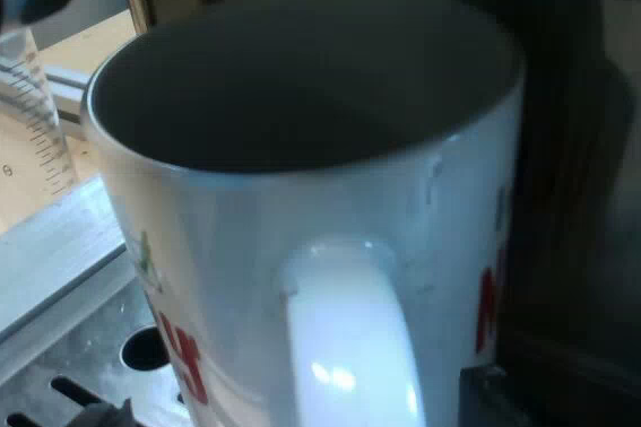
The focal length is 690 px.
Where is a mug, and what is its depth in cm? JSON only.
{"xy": [277, 211], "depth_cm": 10.1}
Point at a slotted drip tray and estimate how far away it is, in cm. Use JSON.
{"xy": [110, 358], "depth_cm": 21.0}
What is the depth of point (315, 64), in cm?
16.7
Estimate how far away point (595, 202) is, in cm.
15.6
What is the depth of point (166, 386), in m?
0.198
